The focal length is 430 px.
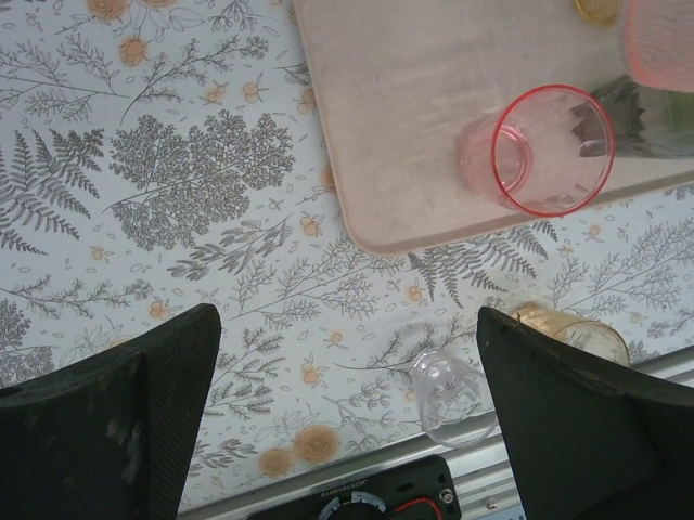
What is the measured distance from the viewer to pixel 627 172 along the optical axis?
0.37 metres

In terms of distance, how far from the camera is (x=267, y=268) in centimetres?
36.0

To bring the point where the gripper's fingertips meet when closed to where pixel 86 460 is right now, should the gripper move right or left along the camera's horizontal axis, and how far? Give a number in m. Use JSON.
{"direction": "left", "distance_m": 0.046}

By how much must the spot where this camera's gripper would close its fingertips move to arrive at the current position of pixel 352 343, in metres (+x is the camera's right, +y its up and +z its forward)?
(0.008, -0.055, 0.228)

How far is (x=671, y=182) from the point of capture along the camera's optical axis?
1.238 feet

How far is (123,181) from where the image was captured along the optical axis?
0.34 meters

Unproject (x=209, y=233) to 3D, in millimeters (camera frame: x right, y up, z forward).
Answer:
(-110, 23, 352)

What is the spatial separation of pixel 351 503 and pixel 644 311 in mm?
327

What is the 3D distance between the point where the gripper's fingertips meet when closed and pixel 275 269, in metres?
0.22

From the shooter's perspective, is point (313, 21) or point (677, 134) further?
point (313, 21)

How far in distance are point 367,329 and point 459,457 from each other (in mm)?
160

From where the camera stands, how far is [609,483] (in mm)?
73

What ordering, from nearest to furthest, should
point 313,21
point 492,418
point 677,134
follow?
point 677,134 < point 313,21 < point 492,418

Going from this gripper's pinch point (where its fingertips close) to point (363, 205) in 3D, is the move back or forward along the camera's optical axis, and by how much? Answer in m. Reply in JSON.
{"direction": "forward", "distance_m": 0.207}

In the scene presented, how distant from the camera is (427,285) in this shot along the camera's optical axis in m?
0.38

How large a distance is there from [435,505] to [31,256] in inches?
16.41

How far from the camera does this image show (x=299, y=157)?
349 mm

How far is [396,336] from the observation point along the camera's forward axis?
379mm

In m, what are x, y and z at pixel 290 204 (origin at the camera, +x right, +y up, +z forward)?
(-0.044, 0.047, 0.354)

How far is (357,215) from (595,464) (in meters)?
0.29

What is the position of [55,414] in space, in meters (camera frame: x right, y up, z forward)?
(-0.045, -0.024, 0.066)

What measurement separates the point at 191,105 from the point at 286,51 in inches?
3.43

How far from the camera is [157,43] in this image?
326mm

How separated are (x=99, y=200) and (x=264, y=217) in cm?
13.2

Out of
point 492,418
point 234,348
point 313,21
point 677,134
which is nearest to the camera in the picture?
point 677,134

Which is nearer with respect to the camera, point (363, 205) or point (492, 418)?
point (363, 205)

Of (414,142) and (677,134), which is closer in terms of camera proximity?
(677,134)
